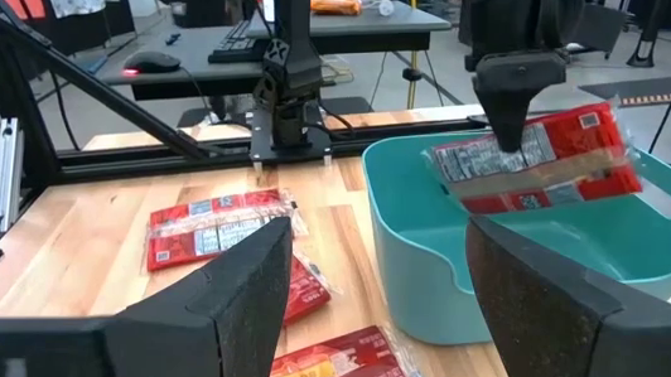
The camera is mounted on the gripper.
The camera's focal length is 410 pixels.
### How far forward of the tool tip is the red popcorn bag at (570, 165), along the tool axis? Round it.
21 centimetres more.

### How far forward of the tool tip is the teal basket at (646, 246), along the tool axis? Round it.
23 centimetres more.

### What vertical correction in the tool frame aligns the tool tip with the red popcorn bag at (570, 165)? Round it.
The gripper should go 6 centimetres down.

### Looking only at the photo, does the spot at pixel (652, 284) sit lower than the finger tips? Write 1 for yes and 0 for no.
1.

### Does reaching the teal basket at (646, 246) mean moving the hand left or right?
Confirmed: right.

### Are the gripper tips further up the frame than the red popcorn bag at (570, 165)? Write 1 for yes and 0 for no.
0.

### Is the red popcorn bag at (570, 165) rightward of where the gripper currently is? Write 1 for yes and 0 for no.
1

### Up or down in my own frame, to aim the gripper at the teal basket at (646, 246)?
It's down in the gripper's frame.

